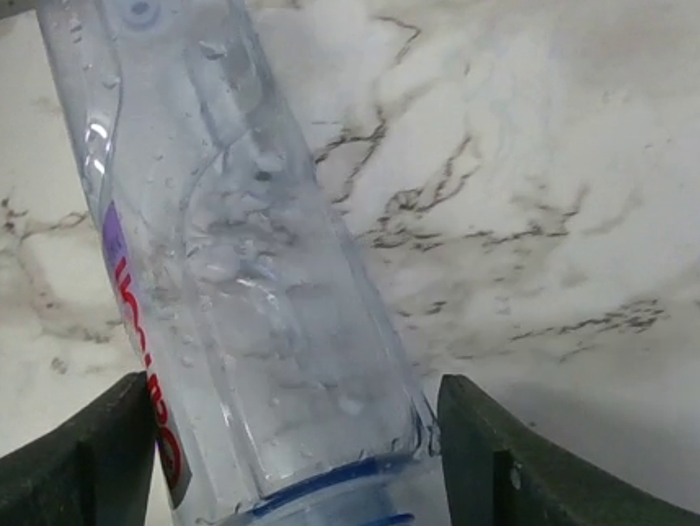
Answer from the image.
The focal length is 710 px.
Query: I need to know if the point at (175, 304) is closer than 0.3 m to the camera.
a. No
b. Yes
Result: b.
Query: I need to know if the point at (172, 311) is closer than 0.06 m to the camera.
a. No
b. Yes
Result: a.
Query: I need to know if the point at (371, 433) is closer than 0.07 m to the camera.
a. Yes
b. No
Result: b.
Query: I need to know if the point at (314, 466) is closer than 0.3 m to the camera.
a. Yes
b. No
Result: a.
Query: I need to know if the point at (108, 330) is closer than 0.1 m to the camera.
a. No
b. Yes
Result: a.
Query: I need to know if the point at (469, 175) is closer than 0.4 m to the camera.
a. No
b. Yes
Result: b.
